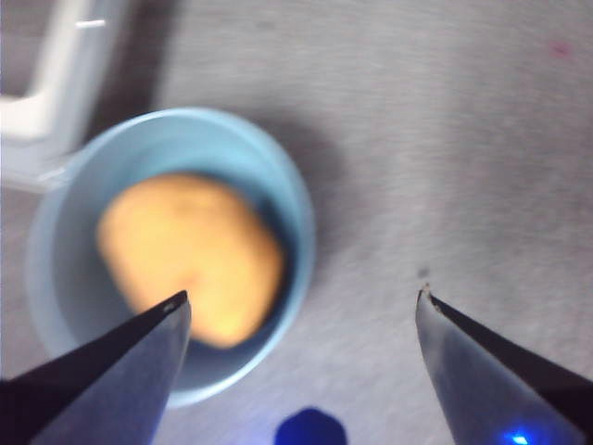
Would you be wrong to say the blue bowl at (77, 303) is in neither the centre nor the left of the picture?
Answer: Yes
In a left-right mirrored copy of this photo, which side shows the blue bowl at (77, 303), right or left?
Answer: Right
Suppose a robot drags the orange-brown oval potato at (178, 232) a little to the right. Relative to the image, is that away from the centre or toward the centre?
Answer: Toward the centre
